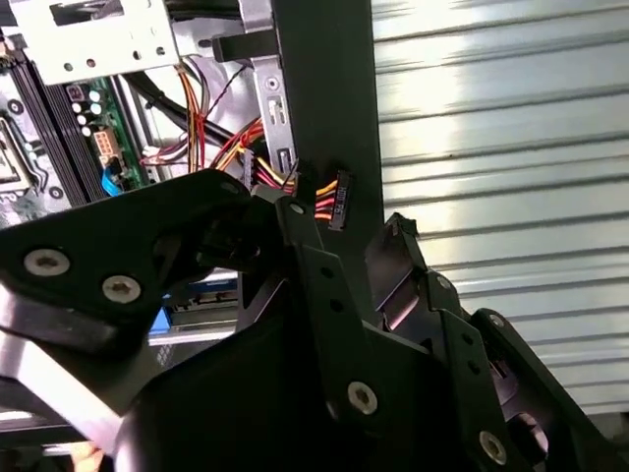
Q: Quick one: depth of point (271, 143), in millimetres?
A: 172 millimetres.
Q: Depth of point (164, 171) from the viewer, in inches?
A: 13.6 inches.
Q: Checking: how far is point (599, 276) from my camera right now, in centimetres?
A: 41.0 centimetres.
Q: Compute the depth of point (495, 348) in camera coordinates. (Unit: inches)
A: 4.3 inches.
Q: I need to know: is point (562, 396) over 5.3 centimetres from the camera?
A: Yes.
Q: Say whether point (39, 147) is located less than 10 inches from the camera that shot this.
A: No.
